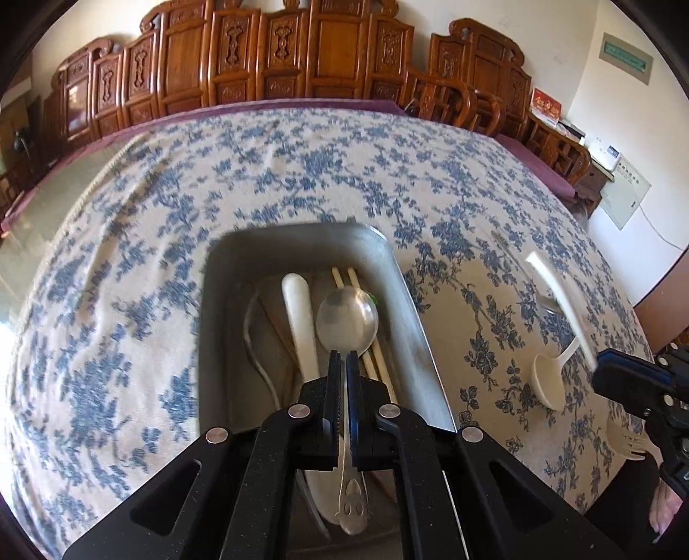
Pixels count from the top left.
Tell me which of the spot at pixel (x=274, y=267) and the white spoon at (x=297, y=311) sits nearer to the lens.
white spoon at (x=297, y=311)
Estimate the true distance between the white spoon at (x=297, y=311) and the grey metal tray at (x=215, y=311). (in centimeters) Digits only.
5.3
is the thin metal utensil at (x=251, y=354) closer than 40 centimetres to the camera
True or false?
true
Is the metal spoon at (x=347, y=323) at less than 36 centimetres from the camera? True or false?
true
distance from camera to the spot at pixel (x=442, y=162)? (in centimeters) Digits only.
40.4
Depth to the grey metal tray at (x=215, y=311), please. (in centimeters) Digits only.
15.3
